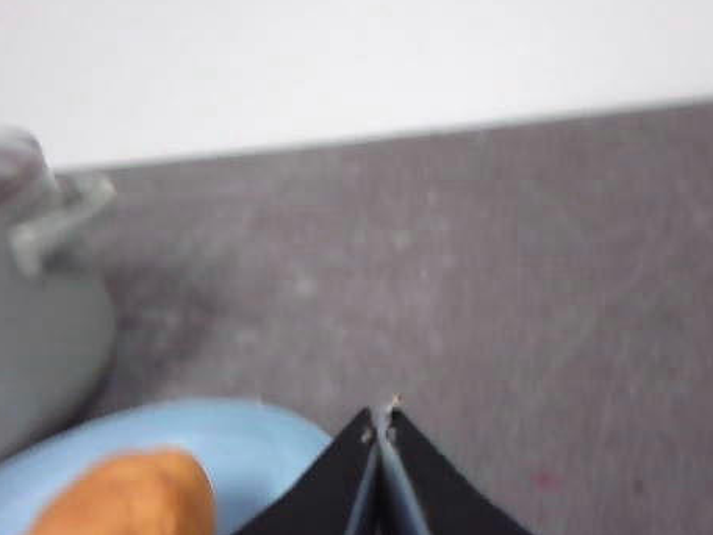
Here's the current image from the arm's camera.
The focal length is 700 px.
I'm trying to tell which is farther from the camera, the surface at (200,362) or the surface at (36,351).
surface at (200,362)
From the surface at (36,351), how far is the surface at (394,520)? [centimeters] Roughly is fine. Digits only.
29
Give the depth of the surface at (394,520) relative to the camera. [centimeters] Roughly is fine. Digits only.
10
